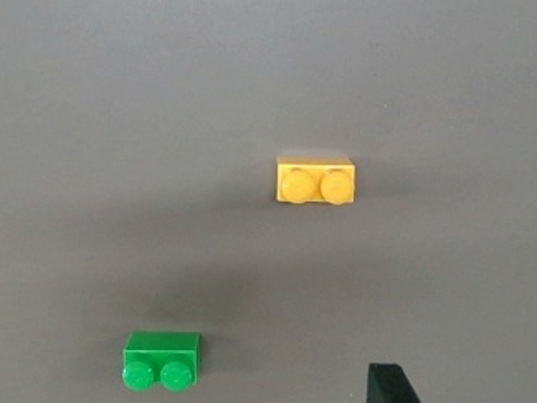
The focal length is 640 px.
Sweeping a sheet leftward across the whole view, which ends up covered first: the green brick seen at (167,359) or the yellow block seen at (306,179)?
the yellow block
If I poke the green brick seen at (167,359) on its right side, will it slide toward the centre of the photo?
no
